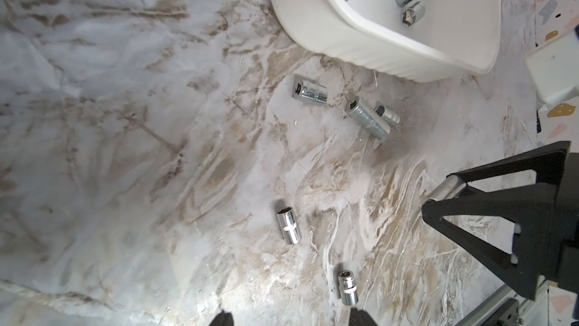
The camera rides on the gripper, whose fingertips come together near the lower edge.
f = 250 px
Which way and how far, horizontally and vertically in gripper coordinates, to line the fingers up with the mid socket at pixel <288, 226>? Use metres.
Left: 0.004 metres, then down: 0.025 metres
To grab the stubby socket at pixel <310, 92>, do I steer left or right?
Right
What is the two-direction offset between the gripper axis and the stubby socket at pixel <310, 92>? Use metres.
Right: 0.014 metres, then up: 0.059 metres
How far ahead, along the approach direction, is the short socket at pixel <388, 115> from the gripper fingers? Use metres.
Approx. 0.182 metres
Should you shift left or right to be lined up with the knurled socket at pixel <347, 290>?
Right
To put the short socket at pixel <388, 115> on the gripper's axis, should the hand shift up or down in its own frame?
Up
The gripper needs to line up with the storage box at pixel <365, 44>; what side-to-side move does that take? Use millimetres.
Right: 50 millimetres
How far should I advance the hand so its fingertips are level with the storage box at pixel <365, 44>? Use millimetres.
Approx. 132 millimetres
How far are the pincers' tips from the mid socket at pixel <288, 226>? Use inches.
Approx. 3.7 inches
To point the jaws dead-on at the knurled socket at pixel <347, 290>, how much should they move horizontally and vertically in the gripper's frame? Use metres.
Right: 0.048 metres, then down: 0.090 metres
